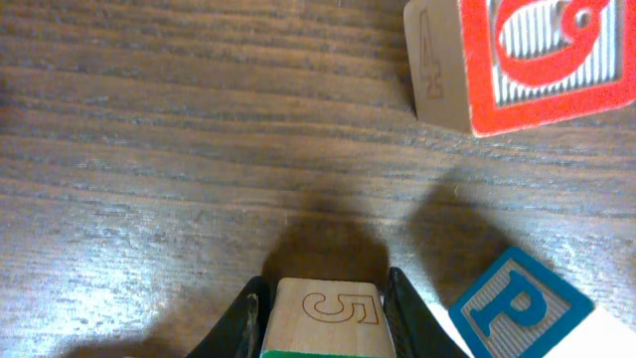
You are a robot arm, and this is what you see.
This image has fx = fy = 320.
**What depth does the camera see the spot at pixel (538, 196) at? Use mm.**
Close to 94 millimeters.

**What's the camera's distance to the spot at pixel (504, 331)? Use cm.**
8.0 centimeters, roughly.

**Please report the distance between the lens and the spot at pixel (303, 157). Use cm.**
It's about 9.0 centimeters away.

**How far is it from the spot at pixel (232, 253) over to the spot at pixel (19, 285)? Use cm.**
They're about 6.7 centimeters apart.

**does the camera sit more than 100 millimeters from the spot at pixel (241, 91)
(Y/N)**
N

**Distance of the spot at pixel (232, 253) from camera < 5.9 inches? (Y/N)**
Y

